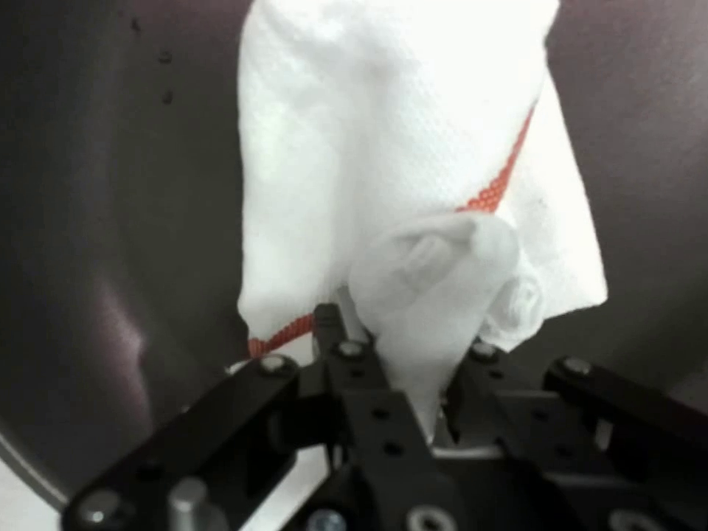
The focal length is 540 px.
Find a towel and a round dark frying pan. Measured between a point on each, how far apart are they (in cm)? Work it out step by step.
Towel: at (405, 135), depth ≈ 13.4 cm
Round dark frying pan: at (41, 111), depth ≈ 16.5 cm
Offset in the image plane ≈ 10.5 cm
Depth offset = 16.5 - 13.4 = 3.1 cm
Distance = sqrt(offset in the image plane^2 + depth offset^2) = sqrt(10.5^2 + 3.1^2) = 10.9 cm
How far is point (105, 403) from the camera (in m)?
0.200
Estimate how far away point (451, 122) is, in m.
0.132
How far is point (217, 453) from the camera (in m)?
0.093
